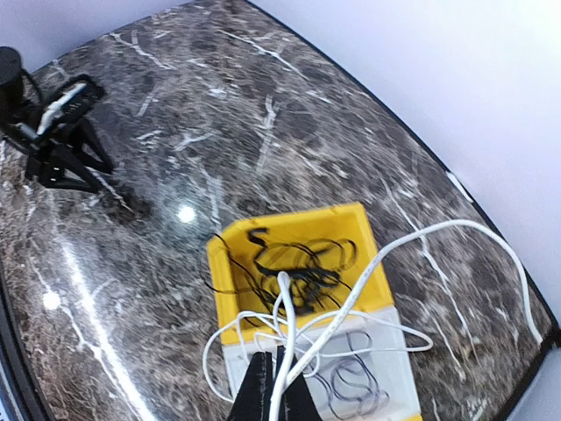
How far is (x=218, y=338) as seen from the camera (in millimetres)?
327

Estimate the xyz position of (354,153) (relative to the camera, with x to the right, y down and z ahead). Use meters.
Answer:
(0.130, -0.092, 0.459)

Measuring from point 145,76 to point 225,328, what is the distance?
484 mm

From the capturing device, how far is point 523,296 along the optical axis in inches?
14.41

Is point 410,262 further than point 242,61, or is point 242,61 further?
point 242,61

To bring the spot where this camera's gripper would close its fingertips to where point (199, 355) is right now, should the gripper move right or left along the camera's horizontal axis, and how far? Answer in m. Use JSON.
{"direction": "left", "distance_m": 0.085}

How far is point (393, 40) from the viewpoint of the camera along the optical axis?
17.19 inches

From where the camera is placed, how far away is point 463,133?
0.419 metres

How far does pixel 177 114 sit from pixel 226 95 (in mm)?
93

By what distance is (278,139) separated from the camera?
0.458m

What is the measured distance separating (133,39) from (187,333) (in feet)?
2.103

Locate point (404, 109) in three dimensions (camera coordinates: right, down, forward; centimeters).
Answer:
(24.7, -19.0, 50.3)

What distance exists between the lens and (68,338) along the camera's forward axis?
303mm

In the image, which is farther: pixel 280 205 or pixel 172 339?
pixel 280 205

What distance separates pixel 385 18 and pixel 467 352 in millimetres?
545

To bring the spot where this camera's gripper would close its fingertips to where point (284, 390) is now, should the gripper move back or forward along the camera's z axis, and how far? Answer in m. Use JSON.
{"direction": "back", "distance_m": 0.025}

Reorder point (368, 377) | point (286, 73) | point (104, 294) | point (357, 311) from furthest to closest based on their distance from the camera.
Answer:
point (286, 73) > point (104, 294) > point (368, 377) > point (357, 311)

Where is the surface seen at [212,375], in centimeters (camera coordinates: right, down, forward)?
(-6.9, 19.0, 30.7)

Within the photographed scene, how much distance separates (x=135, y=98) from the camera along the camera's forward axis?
485 mm

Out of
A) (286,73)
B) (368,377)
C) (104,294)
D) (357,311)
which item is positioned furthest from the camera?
(286,73)

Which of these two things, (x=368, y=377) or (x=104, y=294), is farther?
(x=104, y=294)

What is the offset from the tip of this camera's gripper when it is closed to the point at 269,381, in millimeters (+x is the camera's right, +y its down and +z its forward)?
(-1, -5, -20)

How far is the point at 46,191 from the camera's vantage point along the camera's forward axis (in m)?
0.391

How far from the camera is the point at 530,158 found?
32.6 centimetres

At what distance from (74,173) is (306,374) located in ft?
1.188

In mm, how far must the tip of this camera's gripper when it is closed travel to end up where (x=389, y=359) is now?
232

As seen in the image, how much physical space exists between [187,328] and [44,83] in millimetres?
625
